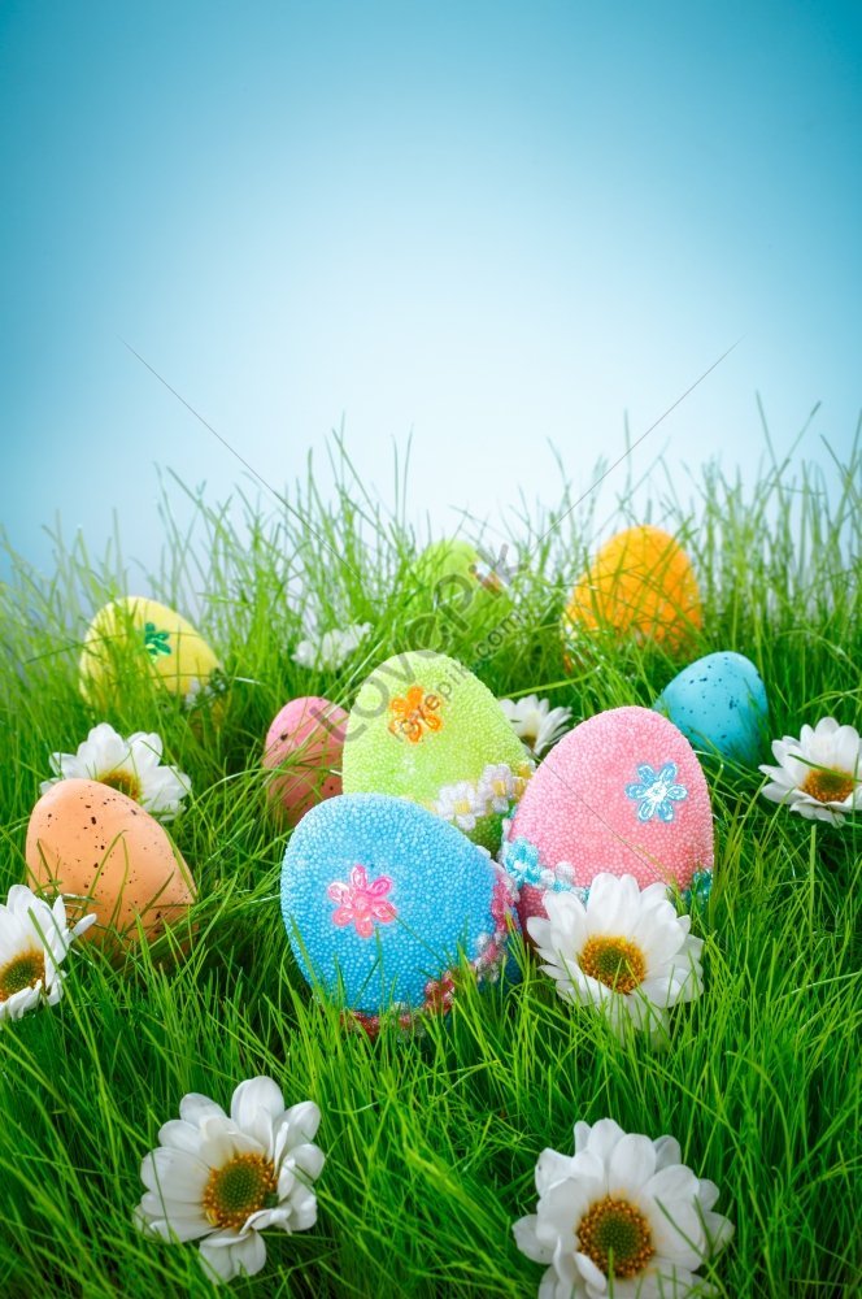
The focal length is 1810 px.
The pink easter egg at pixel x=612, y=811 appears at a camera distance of 43 centimeters.
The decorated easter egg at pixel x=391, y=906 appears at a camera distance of 41 centimeters.
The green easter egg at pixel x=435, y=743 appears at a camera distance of 46 centimeters.
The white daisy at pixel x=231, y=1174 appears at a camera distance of 38 centimeters.
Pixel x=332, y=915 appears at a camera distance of 42 centimeters.
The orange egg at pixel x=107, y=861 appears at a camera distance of 45 centimeters.
